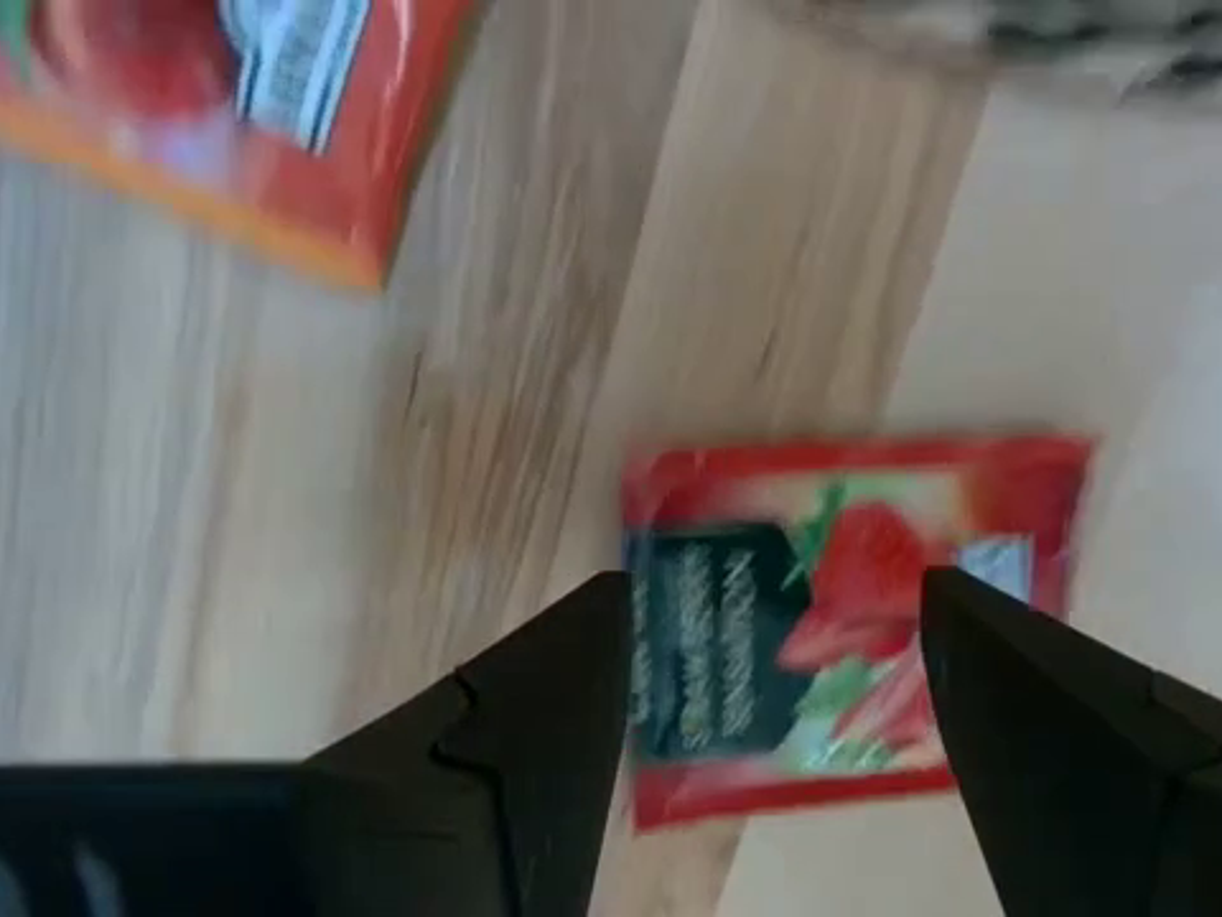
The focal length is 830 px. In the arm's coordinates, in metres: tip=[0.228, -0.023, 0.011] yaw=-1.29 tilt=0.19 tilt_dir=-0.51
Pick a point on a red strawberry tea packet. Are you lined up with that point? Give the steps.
Red strawberry tea packet: pixel (785, 543)
Where the gripper would land: (759, 565)
Error right in the picture ≈ 0.003 m
Error up in the picture ≈ 0.003 m
Picture right, in the arm's axes = (cos(yaw), sin(yaw)) = (cos(-1.29), sin(-1.29)) = (0.277, -0.961)
Picture up, in the arm's axes = (-sin(yaw), cos(yaw)) = (0.961, 0.277)
Move = error right × picture right + error up × picture up = 0.003 × (0.277, -0.961) + 0.003 × (0.961, 0.277) = (0.004, -0.002) m
New position = tip + move = (0.228, -0.023) + (0.004, -0.002) = (0.232, -0.025) m
Distance to move = √(0.004² + (-0.002)²) = 0.004 m
Lined up (within 0.02 m)? 0.004 < 0.02, so yes
